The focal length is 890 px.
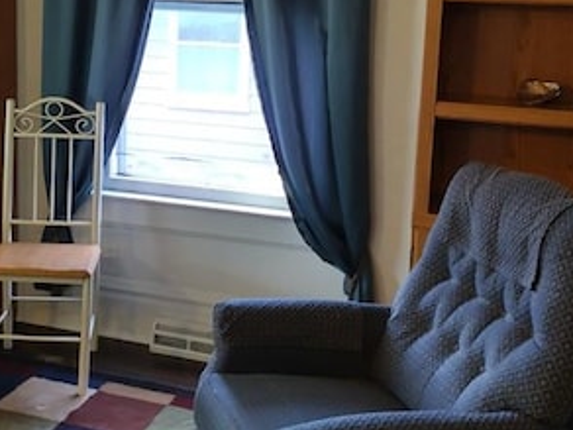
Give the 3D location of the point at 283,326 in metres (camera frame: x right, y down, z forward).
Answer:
(-0.01, 0.28, 2.33)

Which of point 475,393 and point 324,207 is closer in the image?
point 475,393

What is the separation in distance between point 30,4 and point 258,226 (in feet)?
4.13

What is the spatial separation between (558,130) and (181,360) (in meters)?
1.59

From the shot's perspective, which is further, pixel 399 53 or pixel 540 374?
pixel 399 53

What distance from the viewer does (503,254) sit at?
212cm

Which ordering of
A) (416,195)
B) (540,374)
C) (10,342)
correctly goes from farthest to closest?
(10,342) → (416,195) → (540,374)

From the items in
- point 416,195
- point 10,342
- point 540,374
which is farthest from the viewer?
point 10,342

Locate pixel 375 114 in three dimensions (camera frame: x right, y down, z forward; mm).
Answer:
(305, -349, 3123)

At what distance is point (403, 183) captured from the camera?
3167 millimetres

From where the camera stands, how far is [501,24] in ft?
9.73

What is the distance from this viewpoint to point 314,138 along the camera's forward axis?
10.2 feet

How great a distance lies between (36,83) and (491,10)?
1.75m

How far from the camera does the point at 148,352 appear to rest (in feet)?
11.4

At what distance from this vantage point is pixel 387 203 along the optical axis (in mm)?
3199

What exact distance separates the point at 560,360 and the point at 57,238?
2136mm

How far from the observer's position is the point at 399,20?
9.95 feet

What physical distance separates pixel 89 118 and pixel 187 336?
918 mm

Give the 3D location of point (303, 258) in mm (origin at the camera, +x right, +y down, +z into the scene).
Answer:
(56, 154, 3330)

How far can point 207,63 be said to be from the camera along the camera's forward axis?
11.0 feet

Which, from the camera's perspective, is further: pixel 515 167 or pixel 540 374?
pixel 515 167

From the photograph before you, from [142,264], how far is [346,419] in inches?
73.0

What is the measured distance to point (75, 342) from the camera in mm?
3263
